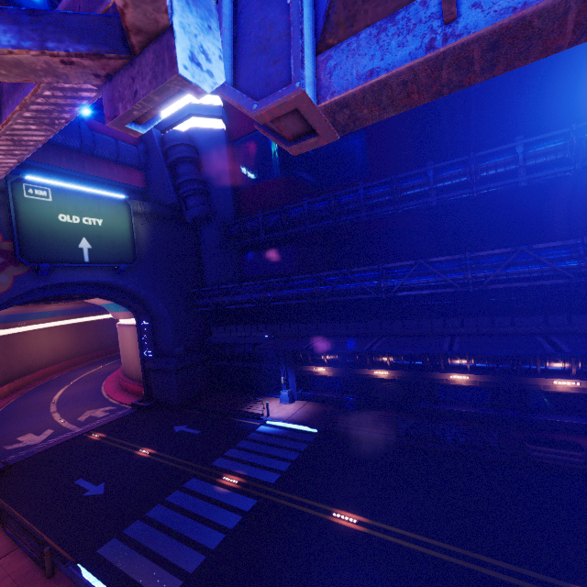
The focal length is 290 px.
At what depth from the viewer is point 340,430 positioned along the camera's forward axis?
63.8 feet

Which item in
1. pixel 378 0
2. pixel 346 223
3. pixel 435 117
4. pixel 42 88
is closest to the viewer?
pixel 378 0

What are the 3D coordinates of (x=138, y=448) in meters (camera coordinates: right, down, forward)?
(-10.84, 10.78, 20.47)

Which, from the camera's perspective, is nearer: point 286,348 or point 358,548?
point 358,548

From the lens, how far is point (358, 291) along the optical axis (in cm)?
2061

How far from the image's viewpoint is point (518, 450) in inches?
604

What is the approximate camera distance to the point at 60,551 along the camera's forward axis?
12312 millimetres

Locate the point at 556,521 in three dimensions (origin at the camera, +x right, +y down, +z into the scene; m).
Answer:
(10.03, 8.70, 11.20)

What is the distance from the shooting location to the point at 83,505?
15.0 metres

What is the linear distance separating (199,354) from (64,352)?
38.3 metres

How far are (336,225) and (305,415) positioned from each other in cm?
1588

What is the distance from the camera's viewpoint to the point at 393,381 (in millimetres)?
21578

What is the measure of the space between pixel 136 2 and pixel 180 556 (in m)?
15.9

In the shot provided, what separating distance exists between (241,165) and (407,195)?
729 inches

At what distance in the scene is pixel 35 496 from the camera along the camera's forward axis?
1623 centimetres

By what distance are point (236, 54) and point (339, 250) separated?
33264 millimetres

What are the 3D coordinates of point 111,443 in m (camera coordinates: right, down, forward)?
(-13.39, 11.03, 21.58)

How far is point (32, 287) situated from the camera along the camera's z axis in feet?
62.5

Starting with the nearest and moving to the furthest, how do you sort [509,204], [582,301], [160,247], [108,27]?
[108,27] → [582,301] → [160,247] → [509,204]

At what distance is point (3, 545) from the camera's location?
41.8ft

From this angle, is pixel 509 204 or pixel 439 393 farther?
pixel 509 204

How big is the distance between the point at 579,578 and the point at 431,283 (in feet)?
42.8
